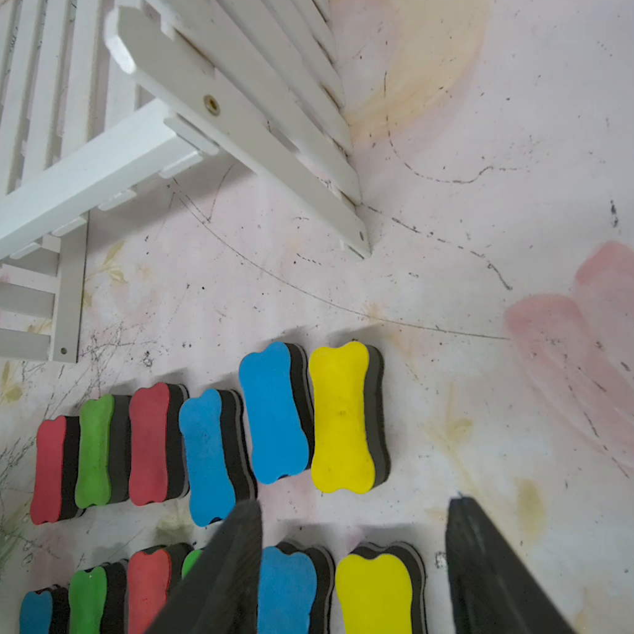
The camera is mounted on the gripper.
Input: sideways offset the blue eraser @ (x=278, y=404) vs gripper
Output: 4.2cm left.
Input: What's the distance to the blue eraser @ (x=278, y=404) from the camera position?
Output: Around 24.2cm.
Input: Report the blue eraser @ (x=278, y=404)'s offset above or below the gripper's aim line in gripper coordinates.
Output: 7.8cm down.
